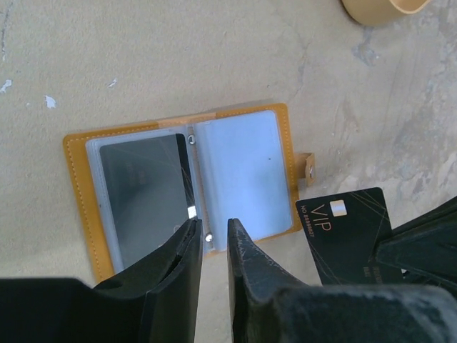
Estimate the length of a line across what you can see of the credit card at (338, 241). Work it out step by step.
Physical size ≈ 5.2 cm
Endpoints: (309, 246), (391, 232)
Size in the image = √((391 − 309)² + (246 − 232)²) = 83 px
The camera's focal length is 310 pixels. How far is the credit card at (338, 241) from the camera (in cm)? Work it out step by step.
Distance = focal length × physical size ÷ size in the image = 310 × 5.2 ÷ 83 = 19.4 cm
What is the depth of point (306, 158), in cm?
24.4
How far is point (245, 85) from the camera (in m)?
0.233
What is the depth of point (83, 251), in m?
0.189
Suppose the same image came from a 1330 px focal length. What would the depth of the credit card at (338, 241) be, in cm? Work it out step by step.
Distance = focal length × physical size ÷ size in the image = 1330 × 5.2 ÷ 83 = 83.3 cm
